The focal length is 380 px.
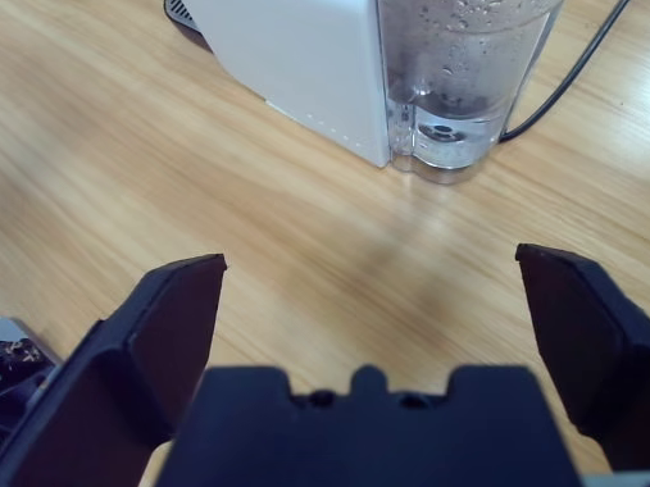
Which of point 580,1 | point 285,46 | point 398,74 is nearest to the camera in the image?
point 398,74

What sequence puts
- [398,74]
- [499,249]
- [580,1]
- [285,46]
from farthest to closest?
[580,1] → [499,249] → [285,46] → [398,74]

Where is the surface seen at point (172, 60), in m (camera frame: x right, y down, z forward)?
(-0.142, -0.171, 0.392)

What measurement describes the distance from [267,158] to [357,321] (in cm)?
15.9

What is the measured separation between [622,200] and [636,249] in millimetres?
39

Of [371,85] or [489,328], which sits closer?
[371,85]

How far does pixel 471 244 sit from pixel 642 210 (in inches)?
5.05

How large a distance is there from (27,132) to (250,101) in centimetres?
22.1

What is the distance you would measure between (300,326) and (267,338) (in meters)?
0.027

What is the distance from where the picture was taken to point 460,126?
0.228m

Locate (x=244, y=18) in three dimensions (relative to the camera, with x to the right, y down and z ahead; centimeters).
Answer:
(-5.0, -14.0, 25.7)

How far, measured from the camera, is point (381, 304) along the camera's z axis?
0.911 ft

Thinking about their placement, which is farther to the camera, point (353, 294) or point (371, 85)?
point (353, 294)

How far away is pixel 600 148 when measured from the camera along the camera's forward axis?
11.06 inches

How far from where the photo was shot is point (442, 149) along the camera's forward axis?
0.839 feet

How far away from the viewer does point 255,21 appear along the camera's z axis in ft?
0.820

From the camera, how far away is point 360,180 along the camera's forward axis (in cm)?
31.3

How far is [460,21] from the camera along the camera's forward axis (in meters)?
0.158

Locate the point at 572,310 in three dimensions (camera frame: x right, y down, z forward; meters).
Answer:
(0.061, 0.016, 0.088)

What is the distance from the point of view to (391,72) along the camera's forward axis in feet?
0.697

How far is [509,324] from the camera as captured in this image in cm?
25.4

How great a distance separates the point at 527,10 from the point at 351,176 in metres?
0.179

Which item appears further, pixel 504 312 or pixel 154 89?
pixel 154 89
